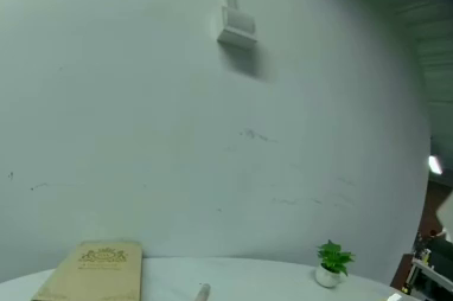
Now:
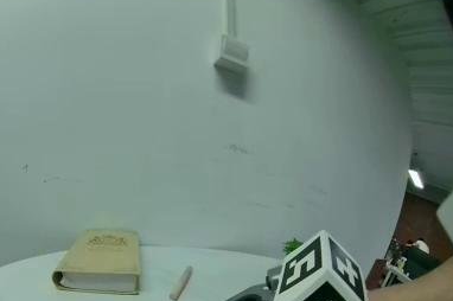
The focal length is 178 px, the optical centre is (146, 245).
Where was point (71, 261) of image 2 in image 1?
[54, 286]
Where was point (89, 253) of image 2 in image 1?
[79, 273]
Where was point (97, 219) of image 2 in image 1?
[93, 230]
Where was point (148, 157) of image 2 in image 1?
[148, 152]
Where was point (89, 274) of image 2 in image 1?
out of view
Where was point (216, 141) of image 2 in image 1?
[228, 128]
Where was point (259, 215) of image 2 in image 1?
[284, 214]
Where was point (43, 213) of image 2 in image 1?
[33, 227]
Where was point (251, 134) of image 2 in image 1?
[268, 118]
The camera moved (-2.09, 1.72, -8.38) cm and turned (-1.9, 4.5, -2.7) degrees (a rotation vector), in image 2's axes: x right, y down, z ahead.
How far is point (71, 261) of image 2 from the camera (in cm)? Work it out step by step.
Same point in image 1: (54, 286)
Lens distortion: too large to triangulate
Depth ≈ 33.9 cm
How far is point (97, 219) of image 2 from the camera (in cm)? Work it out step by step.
Same point in image 1: (93, 230)
Lens distortion: small
Corrected for the turn = (93, 230) rotated by (1.9, -4.5, 2.7) degrees = (78, 221)
Disparity in x = 78 − 97 = -19 px
Pixels from centre = 78 − 146 = -68 px
Depth = (focal length × move right − pixels from centre × move ahead) / disparity = (178 × (-2.09) − (-68) × (-8.38)) / (-19) = (-372.02 − 569.84) / (-19) = -941.86 / (-19) = 49.6 cm
